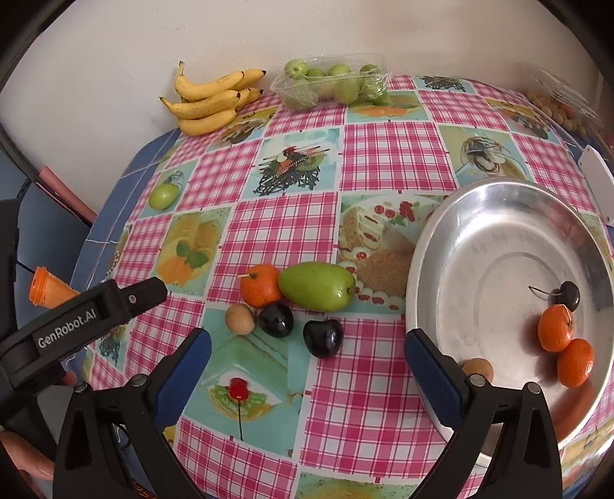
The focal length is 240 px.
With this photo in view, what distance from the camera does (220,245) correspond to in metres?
0.244

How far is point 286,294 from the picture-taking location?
17.0cm

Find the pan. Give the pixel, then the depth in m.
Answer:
(499,230), 0.155 m

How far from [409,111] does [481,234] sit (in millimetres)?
203

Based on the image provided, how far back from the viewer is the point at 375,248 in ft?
0.621

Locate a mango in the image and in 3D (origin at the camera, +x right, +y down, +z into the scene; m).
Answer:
[317, 285], at (0.008, 0.015, 0.158)

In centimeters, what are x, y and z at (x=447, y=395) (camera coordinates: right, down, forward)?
(5.0, 4.7, 6.3)

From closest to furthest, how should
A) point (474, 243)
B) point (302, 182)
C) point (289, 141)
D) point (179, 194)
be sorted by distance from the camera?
point (474, 243) < point (302, 182) < point (289, 141) < point (179, 194)

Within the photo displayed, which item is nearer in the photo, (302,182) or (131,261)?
(302,182)

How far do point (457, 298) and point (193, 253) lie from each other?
26.9cm

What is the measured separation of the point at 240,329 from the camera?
0.572 ft

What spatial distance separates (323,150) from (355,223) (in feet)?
0.384

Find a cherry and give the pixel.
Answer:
(569,295)

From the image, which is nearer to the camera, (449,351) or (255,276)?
(449,351)

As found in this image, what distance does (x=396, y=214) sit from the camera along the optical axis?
19.5 centimetres

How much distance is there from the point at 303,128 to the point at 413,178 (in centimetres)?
17.1

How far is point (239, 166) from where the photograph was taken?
0.298 meters

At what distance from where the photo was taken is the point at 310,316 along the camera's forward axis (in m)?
0.181

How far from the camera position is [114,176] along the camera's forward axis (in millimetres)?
690

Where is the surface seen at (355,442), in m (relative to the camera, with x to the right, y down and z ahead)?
(0.035, 0.125, 0.128)
